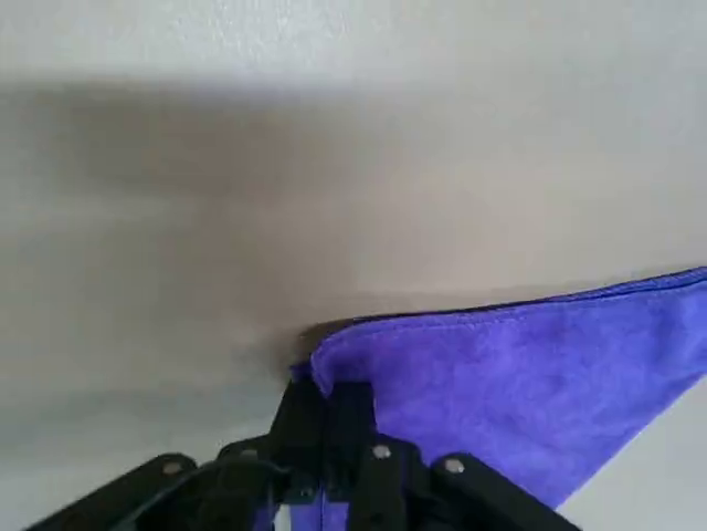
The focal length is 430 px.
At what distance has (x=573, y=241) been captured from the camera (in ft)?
0.588

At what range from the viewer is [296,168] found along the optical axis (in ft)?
0.456

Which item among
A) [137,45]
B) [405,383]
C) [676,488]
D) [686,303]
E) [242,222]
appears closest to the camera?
[137,45]

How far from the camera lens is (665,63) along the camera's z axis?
15.7cm

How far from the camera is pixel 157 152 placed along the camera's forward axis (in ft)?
0.416

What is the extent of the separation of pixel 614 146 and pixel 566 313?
0.071m

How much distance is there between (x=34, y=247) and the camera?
5.07 inches

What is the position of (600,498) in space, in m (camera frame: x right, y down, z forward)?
(0.154, 0.145, 0.269)

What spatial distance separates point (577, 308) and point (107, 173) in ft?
0.614

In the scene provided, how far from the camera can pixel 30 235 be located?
5.01 inches

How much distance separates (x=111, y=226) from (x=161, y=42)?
56 millimetres

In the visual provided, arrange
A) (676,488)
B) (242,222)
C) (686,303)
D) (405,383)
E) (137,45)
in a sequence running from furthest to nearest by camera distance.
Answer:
(676,488)
(686,303)
(405,383)
(242,222)
(137,45)

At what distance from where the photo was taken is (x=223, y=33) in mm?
119

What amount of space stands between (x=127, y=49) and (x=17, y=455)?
0.484 feet

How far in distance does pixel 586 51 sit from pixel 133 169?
155mm

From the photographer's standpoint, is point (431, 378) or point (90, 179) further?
point (431, 378)

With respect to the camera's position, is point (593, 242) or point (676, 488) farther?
point (676, 488)

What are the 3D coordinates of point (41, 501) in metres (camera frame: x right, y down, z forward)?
(-0.123, 0.090, 0.166)

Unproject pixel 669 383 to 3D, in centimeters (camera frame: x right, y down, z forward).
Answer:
(16.4, 5.9, 22.2)

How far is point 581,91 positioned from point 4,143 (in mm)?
184

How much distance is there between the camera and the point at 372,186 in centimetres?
14.8

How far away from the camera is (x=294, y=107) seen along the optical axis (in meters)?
0.131
